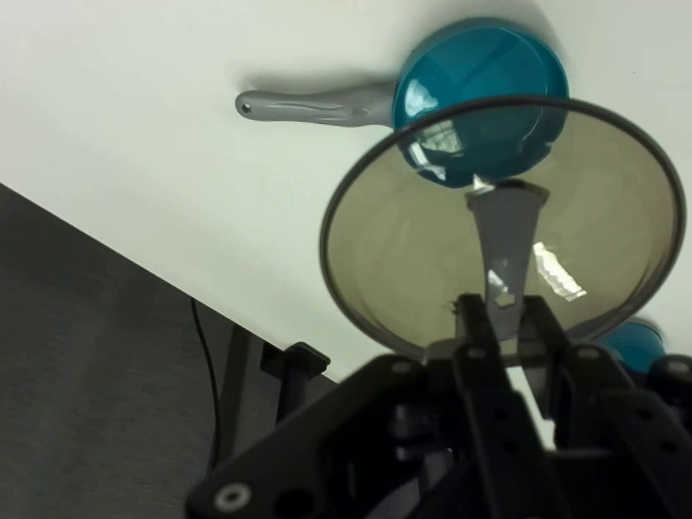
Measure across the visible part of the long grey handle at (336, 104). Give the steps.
Actual span ≈ 10.1 cm
Opposite edges: (236, 104), (392, 104)
Span in pixels = 392 - 236 = 156 px
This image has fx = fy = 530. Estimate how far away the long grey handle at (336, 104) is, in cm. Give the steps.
Distance = focal length * actual span / span in pixels = 530 * 10.1 / 156 = 34.3 cm
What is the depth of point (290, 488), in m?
0.086
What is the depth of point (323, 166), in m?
0.401
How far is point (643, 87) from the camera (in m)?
0.380
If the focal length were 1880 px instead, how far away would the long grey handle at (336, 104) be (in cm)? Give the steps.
Distance = focal length * actual span / span in pixels = 1880 * 10.1 / 156 = 121.7 cm
